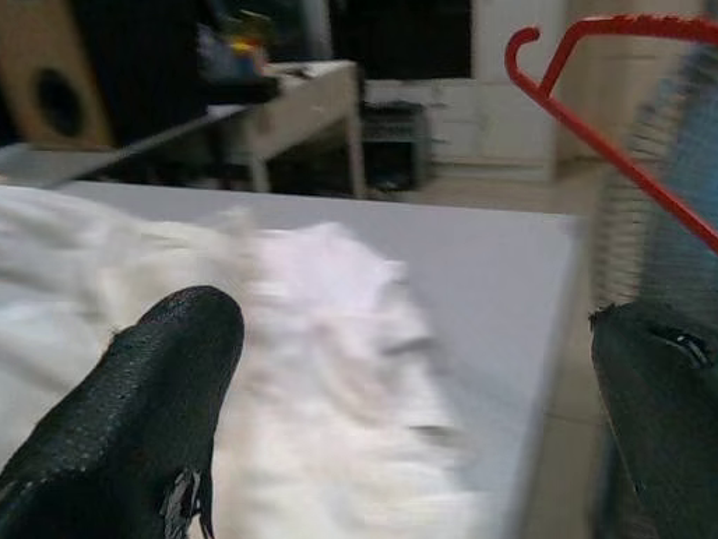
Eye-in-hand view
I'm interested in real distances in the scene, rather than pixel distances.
Find the distance between pixel x=161, y=119 and pixel x=383, y=411.
The real-world distance between pixel x=161, y=119 and pixel x=383, y=411 is approximately 833mm.
please estimate depth for pixel x=354, y=465
Pixel x=354, y=465 appears at a camera distance of 262mm.
Find the depth of pixel x=609, y=313.
The depth of pixel x=609, y=313 is 96mm.
Please give distance of pixel x=113, y=277 from pixel x=444, y=490.
In the real scene, pixel x=113, y=277 and pixel x=444, y=490 are separated by 202mm, point to point.
